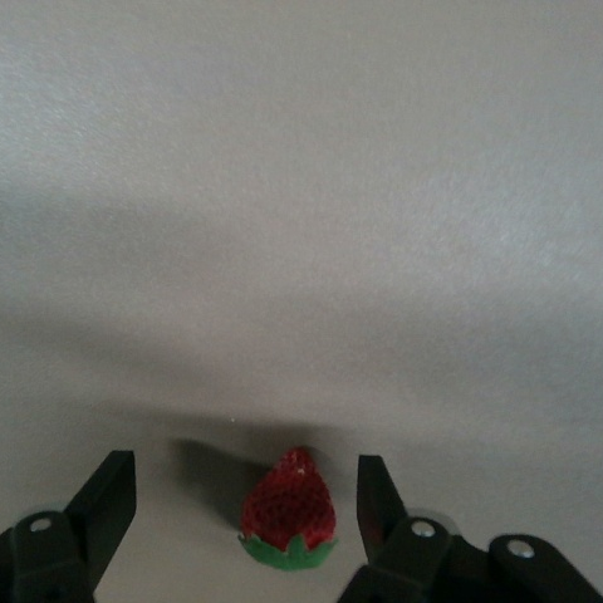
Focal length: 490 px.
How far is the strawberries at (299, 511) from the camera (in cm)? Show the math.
True size ≈ 3.3 cm
Endpoints: (256, 559), (325, 483)
Size in pixels = √((325 - 256)² + (559 - 483)²) = 103 px
Depth = focal length · true size / size in pixels = 490 · 3.3 / 103 = 15.7 cm
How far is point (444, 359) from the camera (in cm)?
16.9
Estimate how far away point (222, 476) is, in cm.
17.3
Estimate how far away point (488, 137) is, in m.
0.158
